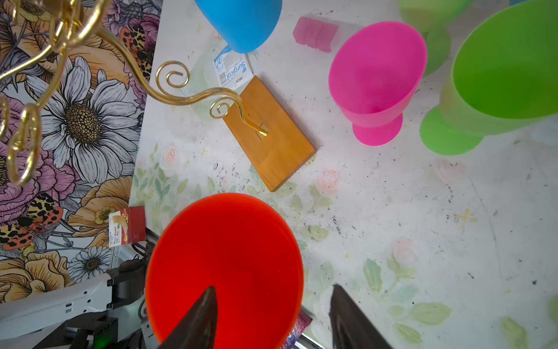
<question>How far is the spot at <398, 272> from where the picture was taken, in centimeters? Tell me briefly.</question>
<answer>In this image, the depth of the spot at <398, 272> is roughly 31.3 cm.</answer>
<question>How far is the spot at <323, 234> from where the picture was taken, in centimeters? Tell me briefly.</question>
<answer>In this image, the depth of the spot at <323, 234> is roughly 37.0 cm.</answer>
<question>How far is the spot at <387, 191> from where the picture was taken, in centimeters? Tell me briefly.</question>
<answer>In this image, the depth of the spot at <387, 191> is roughly 32.3 cm.</answer>
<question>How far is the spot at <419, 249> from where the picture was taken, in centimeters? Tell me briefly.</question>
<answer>In this image, the depth of the spot at <419, 249> is roughly 30.1 cm.</answer>
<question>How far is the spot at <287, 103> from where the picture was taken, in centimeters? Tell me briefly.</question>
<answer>In this image, the depth of the spot at <287, 103> is roughly 41.2 cm.</answer>
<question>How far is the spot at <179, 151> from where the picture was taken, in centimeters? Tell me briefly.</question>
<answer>In this image, the depth of the spot at <179, 151> is roughly 56.9 cm.</answer>
